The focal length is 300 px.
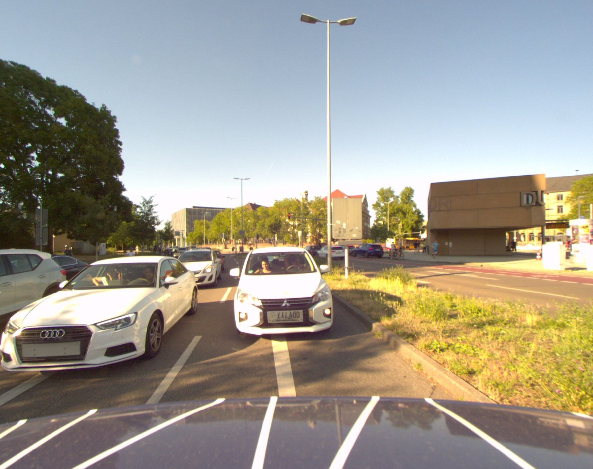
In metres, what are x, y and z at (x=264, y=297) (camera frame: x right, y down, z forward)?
(-0.52, 1.00, 4.71)

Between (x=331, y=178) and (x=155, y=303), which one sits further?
(x=331, y=178)

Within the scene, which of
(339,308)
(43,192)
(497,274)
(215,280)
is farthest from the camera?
(43,192)

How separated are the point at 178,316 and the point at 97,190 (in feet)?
102

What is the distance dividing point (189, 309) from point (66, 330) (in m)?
3.00

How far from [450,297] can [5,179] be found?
36407 mm

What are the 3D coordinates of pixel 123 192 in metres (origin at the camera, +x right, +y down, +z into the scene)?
(-18.82, -4.50, 31.43)

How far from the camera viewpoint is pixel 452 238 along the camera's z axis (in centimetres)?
3441

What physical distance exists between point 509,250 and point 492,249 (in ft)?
10.3

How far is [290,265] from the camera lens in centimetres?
664

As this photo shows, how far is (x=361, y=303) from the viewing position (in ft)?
25.3

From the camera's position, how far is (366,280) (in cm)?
1300

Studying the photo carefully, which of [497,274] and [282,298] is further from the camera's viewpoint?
[497,274]

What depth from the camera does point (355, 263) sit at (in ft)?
83.6

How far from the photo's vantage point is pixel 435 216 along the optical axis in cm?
3181

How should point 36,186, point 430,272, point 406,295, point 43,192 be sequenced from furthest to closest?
point 43,192 → point 36,186 → point 430,272 → point 406,295

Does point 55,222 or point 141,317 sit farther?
point 55,222

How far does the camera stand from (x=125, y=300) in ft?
13.6

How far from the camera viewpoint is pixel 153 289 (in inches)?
183

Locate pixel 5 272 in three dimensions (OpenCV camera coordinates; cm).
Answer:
(-571, 74, 543)

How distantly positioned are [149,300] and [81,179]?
29202mm

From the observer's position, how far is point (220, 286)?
12077 millimetres

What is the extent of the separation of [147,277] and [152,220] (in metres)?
29.2
